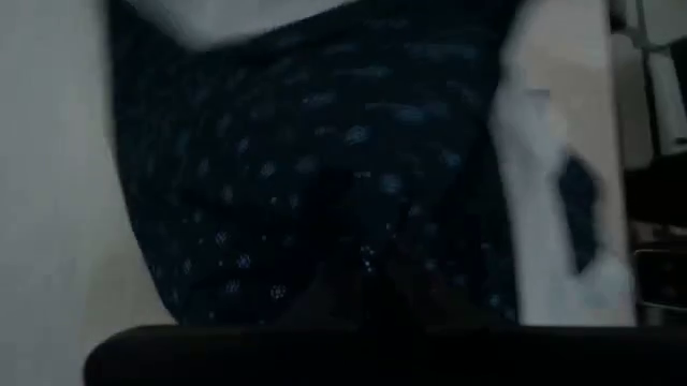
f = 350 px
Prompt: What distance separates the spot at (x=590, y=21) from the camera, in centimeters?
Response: 31.5

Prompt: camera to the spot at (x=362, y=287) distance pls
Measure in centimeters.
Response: 7.2

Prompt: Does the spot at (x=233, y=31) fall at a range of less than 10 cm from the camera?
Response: no

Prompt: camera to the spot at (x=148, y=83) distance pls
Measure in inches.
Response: 6.7

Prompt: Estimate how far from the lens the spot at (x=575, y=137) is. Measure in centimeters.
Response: 28.7

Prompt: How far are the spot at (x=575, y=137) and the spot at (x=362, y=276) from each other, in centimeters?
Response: 28.8

